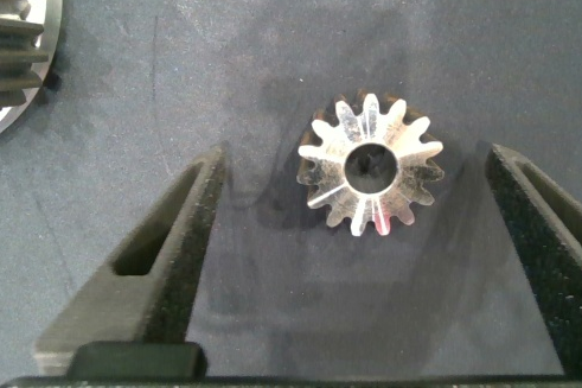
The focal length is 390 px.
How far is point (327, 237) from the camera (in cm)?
14.4
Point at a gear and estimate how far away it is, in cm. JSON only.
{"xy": [366, 169], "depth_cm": 11.9}
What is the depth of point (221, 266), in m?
0.15
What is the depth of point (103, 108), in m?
0.13
